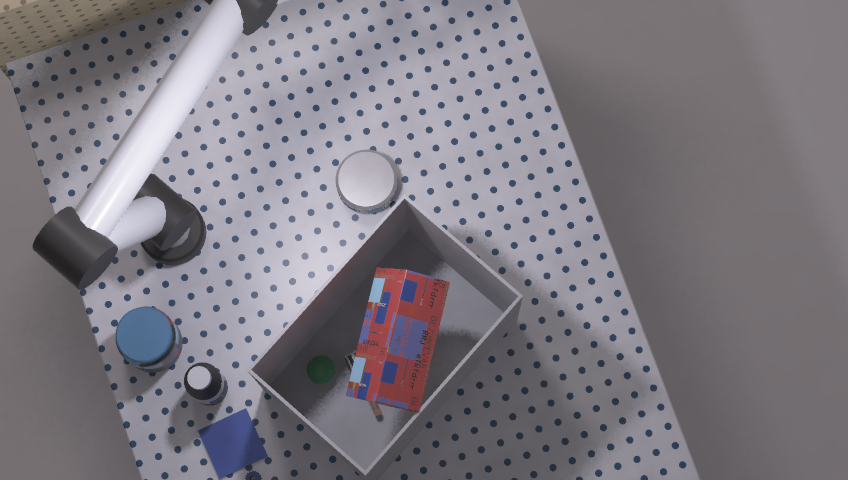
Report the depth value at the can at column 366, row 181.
2.71m

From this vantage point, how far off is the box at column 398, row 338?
2.45m

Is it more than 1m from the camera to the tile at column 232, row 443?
yes

